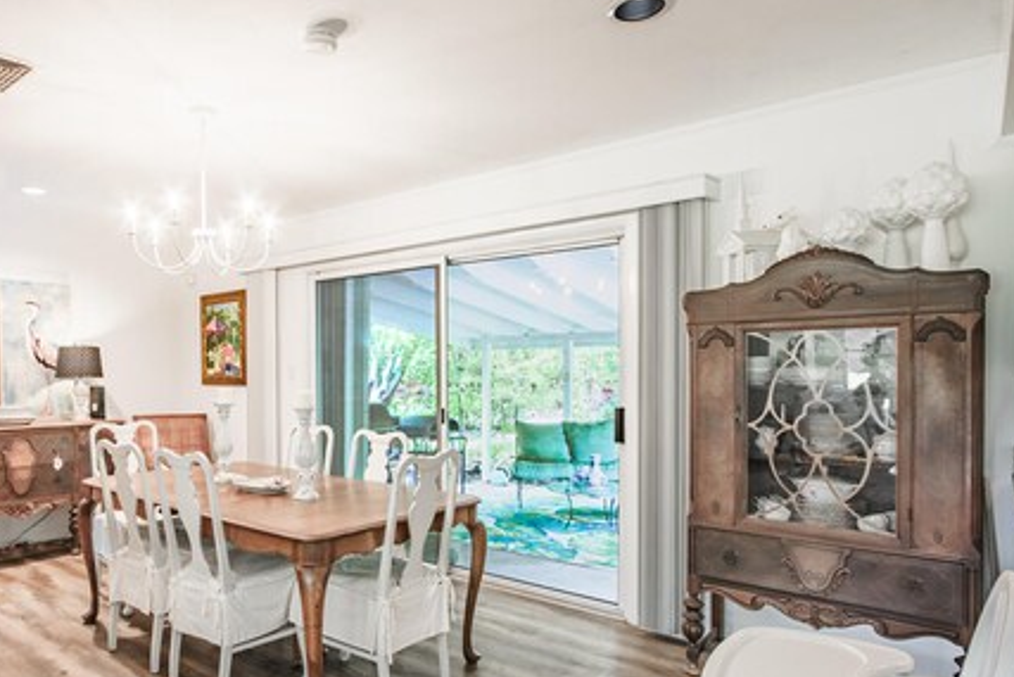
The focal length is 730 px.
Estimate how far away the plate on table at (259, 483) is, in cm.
339.6
